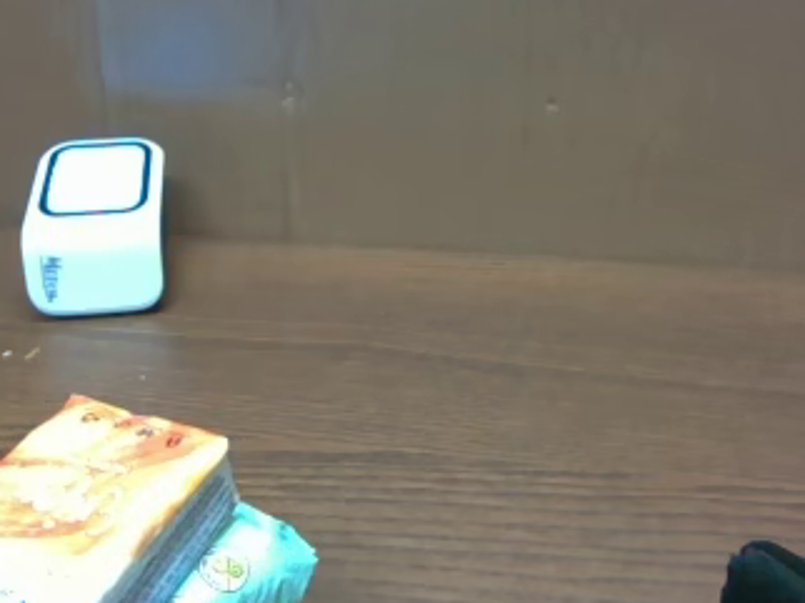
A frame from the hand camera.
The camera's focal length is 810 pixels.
The up/down offset of the pale green plastic packet seen at 241,589 from the tool axis, in the end effector's frame, is 3.1 inches down.
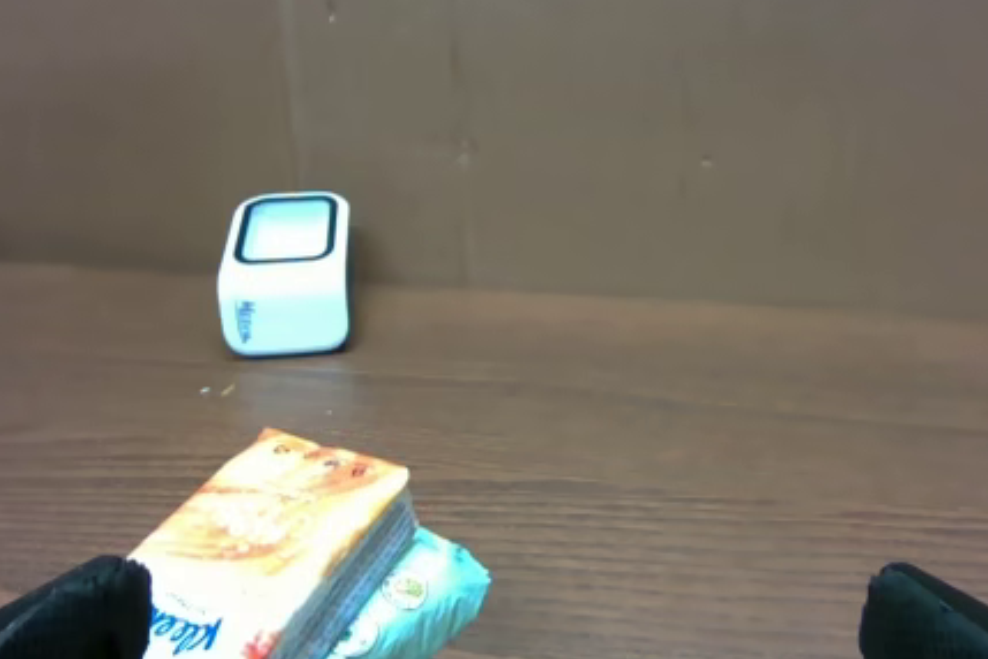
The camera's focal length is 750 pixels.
The up/down offset of the pale green plastic packet seen at 420,607 from the tool axis, in the end effector's frame, is 3.1 inches down.
